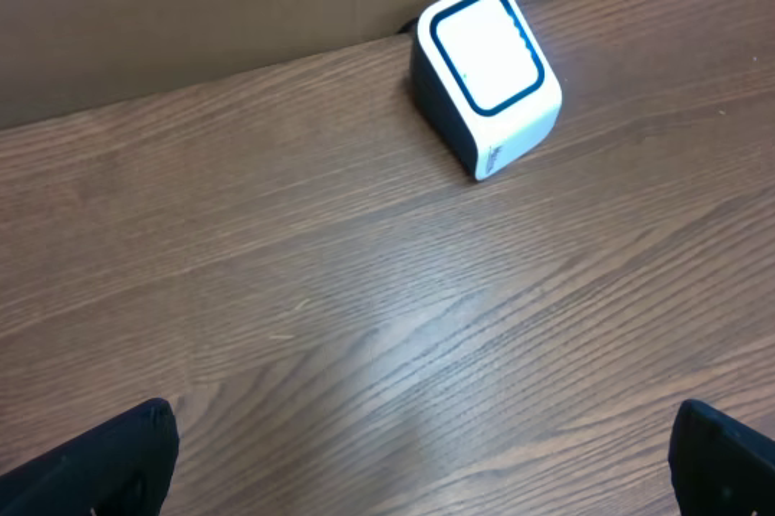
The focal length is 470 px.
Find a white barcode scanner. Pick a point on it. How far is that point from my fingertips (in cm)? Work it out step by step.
Where the fingertips would meet: at (413, 426), depth ≈ 9.5 cm
White barcode scanner: at (487, 88), depth ≈ 35.2 cm
Ahead = object depth − fingertip depth = 35.2 − 9.5 = 25.7 cm
Right of the fingertips ≈ 5.4 cm
Down from the fingertips ≈ -16.4 cm
Distance = √(ahead² + right² + down²) = √(25.7² + 5.4² + (-16.4)²) = 31.0 cm
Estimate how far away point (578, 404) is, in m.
0.36
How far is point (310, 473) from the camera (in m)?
0.33
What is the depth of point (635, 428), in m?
0.36
